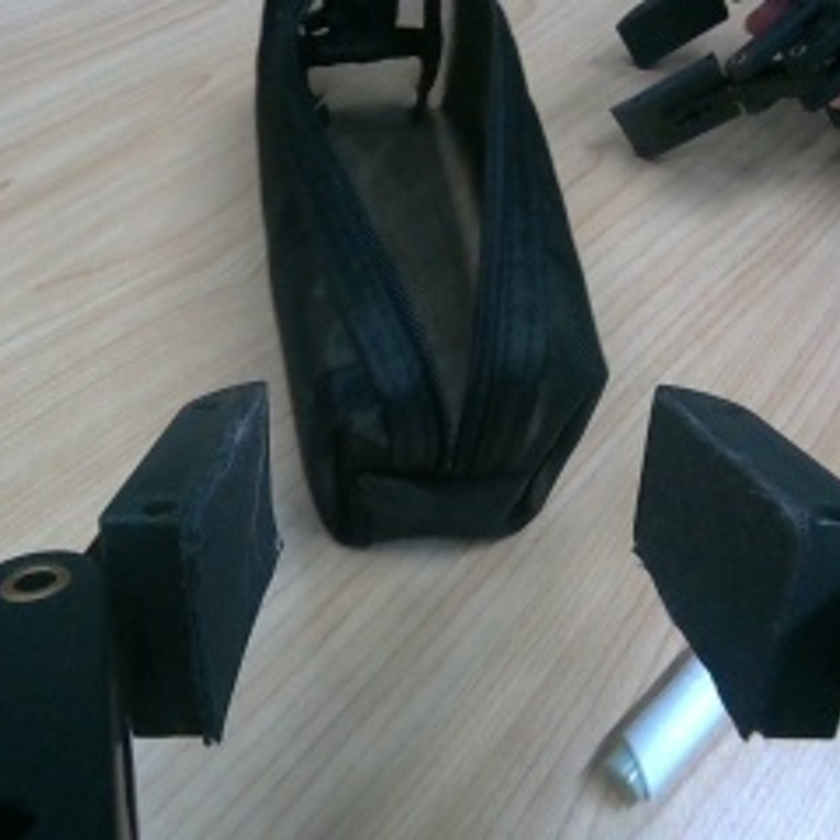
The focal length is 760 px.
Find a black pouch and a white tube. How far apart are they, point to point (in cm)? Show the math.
Black pouch: at (379, 246), depth ≈ 16.9 cm
White tube: at (680, 719), depth ≈ 16.0 cm
Difference across the image ≈ 12.0 cm
Depth difference = 16.9 - 16.0 = 0.9 cm
Distance = sqrt(difference across the image^2 + depth difference^2) = sqrt(12.0^2 + 0.9^2) = 12.0 cm
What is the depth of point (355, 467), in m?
0.162
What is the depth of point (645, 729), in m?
0.158
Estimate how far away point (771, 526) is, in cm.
7.5
